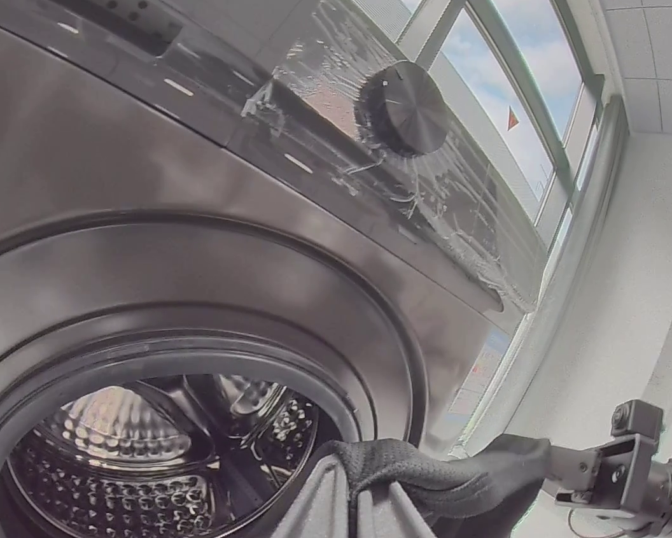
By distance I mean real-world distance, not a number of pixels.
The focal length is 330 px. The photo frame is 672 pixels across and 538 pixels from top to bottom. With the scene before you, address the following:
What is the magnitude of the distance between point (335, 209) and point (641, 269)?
257.3 centimetres

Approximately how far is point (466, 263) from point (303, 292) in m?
0.143

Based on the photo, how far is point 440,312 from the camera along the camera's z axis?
26.9 cm

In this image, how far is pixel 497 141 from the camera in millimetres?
1522

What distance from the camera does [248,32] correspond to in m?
0.133

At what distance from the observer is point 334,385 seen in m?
0.232

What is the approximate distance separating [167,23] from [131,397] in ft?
1.612

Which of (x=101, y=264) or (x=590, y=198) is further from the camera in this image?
(x=590, y=198)

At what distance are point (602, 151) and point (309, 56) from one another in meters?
2.704

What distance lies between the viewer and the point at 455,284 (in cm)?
26.8

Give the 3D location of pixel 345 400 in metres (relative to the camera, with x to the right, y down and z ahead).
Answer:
(0.007, 0.100, 0.241)

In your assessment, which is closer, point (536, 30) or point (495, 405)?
point (536, 30)

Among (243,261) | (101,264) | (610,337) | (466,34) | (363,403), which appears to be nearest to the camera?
(101,264)

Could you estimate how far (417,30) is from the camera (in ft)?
3.381

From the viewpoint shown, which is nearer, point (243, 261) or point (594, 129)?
point (243, 261)

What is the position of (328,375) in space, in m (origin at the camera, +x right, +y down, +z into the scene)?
(-0.006, 0.076, 0.228)

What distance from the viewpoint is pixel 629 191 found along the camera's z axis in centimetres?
189.3

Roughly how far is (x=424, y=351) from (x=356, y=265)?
0.116 m

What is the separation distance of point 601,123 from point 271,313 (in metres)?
2.894

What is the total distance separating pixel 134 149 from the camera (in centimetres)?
13.0

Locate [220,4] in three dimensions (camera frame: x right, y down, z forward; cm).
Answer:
(-5.3, -12.2, 12.3)

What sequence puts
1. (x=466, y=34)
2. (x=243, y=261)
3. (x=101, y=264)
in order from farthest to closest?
(x=466, y=34)
(x=243, y=261)
(x=101, y=264)

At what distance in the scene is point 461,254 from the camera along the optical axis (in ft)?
0.842
